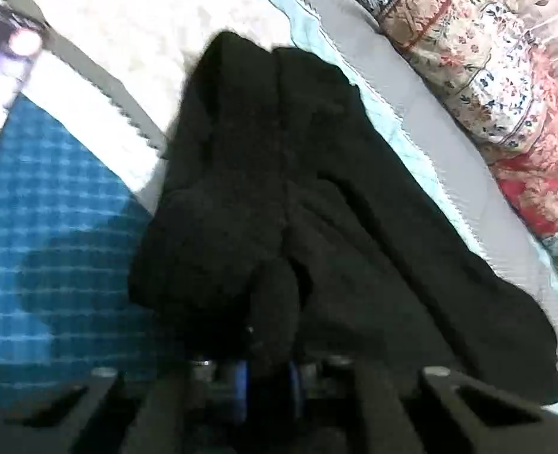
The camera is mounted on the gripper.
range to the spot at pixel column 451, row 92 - 0.710 metres
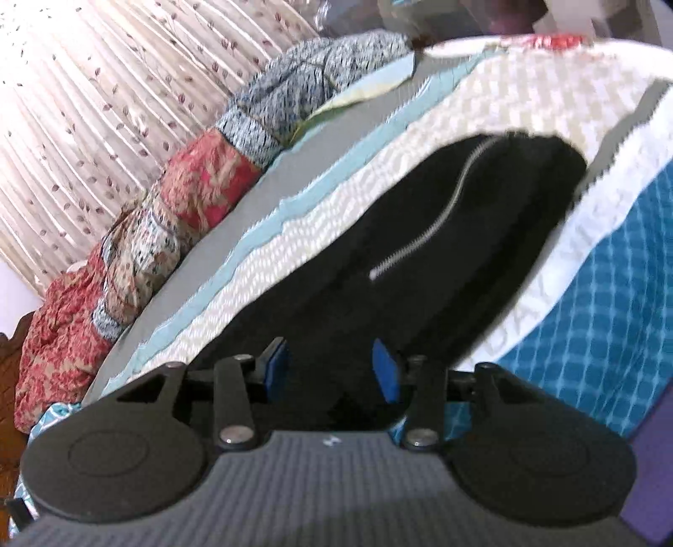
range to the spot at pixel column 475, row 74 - 0.335 metres
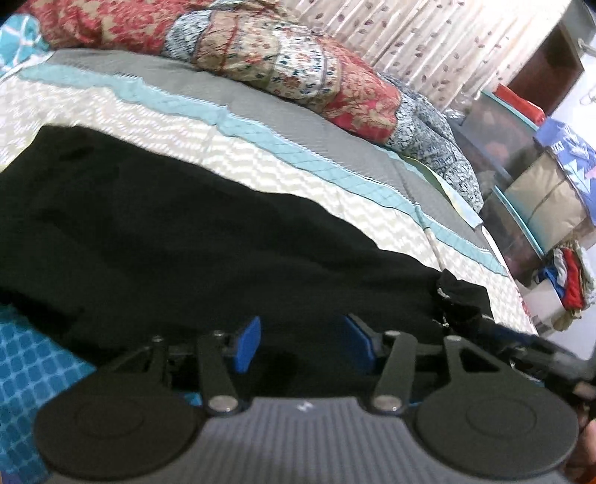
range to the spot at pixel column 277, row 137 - 0.474 metres
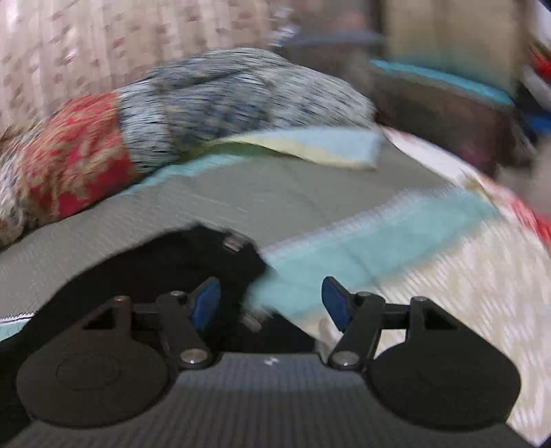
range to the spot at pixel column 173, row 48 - 0.844 metres
